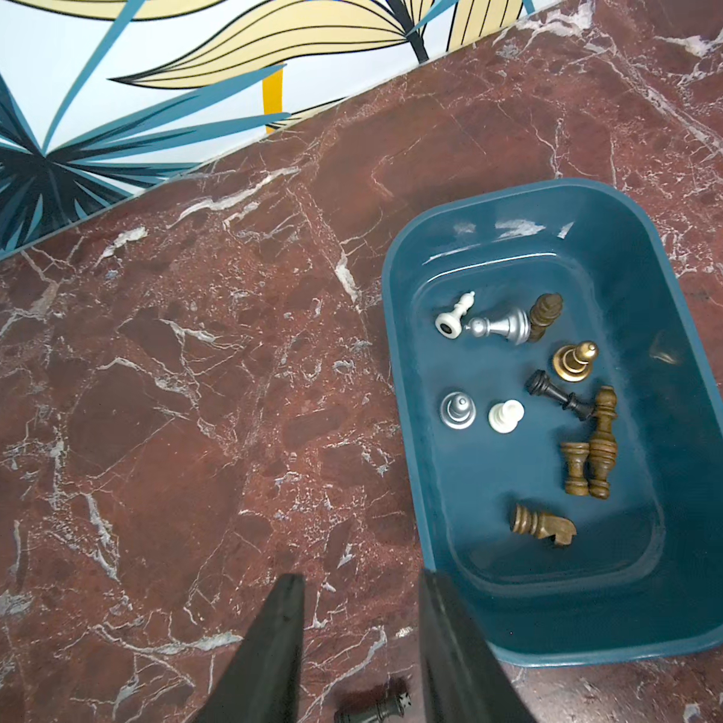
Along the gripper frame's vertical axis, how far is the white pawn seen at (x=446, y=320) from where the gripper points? Down 0.020 m.
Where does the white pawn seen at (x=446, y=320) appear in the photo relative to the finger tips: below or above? Above.
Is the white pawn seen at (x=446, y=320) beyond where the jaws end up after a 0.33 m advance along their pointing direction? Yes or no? No.
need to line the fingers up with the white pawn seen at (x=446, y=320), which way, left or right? Right.
